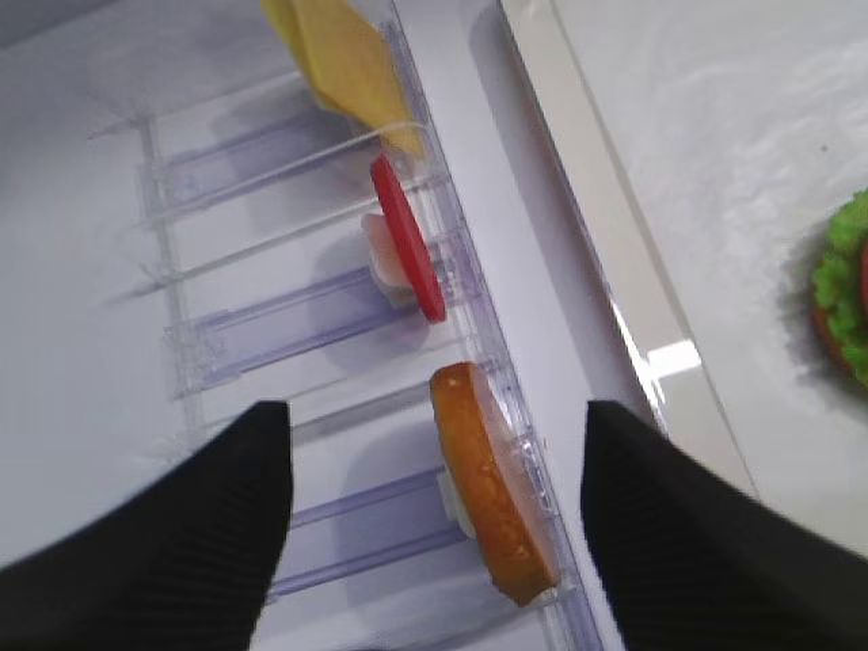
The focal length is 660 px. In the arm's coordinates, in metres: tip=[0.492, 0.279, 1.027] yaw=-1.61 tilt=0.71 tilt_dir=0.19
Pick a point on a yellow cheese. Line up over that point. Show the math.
Yellow cheese: at (346, 61)
Spot straight below the gripper: (501, 477)
Error right in the picture ≈ -0.073 m
Error up in the picture ≈ 0.204 m
Picture right, in the arm's axes = (cos(yaw), sin(yaw)) = (cos(-1.61), sin(-1.61)) = (-0.039, -0.999)
Picture up, in the arm's axes = (-sin(yaw), cos(yaw)) = (0.999, -0.039)
Move = error right * picture right + error up * picture up = -0.073 * (-0.039, -0.999) + 0.204 * (0.999, -0.039) = (0.207, 0.065) m
Goal = tip + move = (0.492, 0.279) + (0.207, 0.065) = (0.699, 0.344) m
Length of the move = sqrt(0.207^2 + 0.065^2) = 0.217 m
Lined up to begin with (within 0.02 m)? 0.217 >= 0.02, so no
